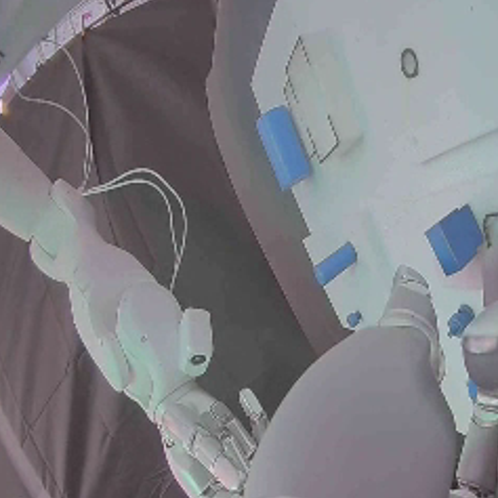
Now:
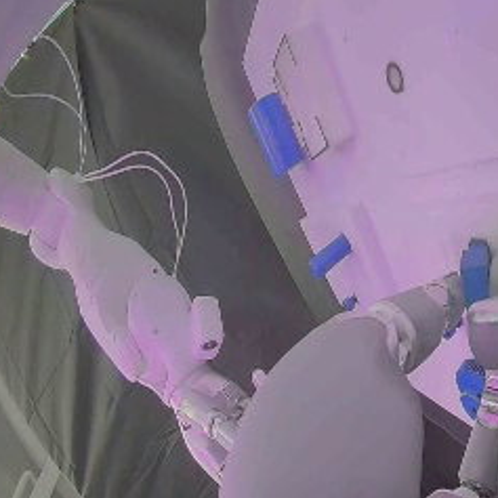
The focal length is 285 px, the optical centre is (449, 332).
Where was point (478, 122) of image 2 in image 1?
[492, 91]
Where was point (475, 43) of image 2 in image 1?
[490, 16]
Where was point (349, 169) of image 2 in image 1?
[357, 170]
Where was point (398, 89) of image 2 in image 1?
[412, 74]
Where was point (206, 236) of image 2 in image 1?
[206, 268]
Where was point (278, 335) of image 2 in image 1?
[276, 371]
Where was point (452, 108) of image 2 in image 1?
[467, 81]
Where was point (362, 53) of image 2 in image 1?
[376, 46]
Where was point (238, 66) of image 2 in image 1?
[246, 86]
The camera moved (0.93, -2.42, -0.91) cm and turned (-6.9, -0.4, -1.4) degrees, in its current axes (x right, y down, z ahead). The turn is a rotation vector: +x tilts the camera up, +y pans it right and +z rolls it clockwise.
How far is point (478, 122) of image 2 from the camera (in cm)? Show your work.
Match in image 1: (492, 91)
Lens distortion: too large to triangulate
Depth: about 9.8 cm
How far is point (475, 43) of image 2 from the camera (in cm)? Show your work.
Match in image 1: (490, 16)
Lens distortion: too large to triangulate
Depth: about 7.9 cm
